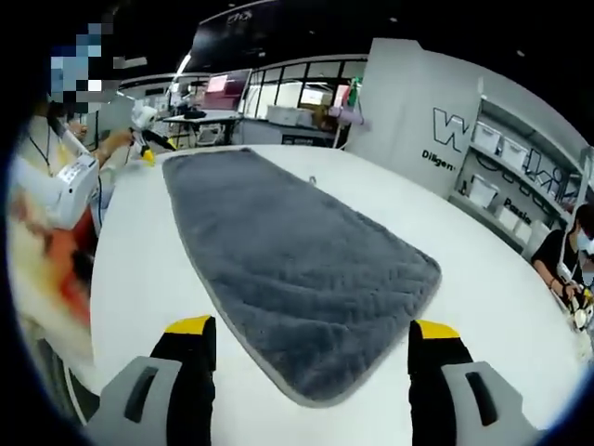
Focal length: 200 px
- Which is nearer to us in this shot, the lettered wall near [445, 131] or the spot at [258, 237]? Tell me briefly.
- the spot at [258, 237]
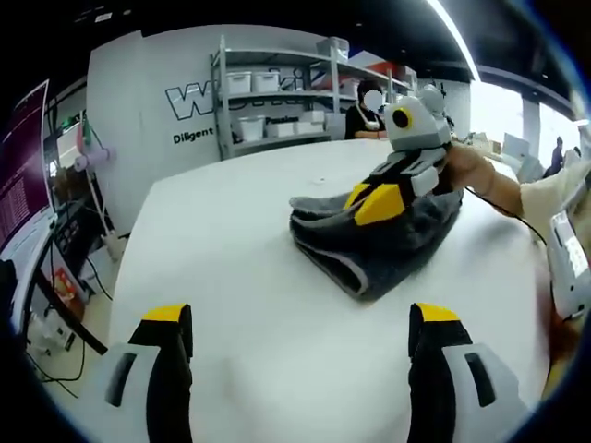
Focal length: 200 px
- Which is nearer to us in this shot, the spot at [246, 160] or the towel near [369, 242]? Tell me briefly.
- the towel near [369, 242]
